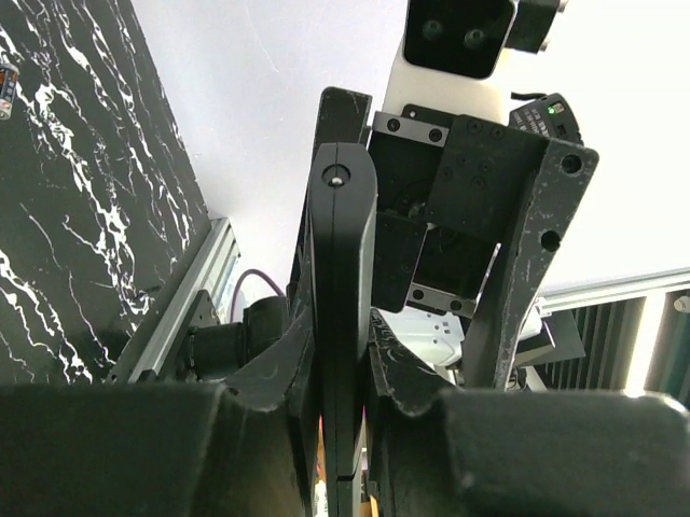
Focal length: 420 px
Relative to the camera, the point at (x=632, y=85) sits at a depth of 65 cm.
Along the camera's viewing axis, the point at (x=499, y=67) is 18 cm out.
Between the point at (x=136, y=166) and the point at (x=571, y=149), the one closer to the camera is the point at (x=571, y=149).
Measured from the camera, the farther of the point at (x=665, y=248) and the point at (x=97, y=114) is the point at (x=665, y=248).
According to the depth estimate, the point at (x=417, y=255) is 21 cm from the camera.
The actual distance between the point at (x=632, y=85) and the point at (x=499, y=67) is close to 63 cm.
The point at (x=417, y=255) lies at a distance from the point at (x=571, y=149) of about 8 cm.
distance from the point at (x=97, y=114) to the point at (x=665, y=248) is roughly 96 cm
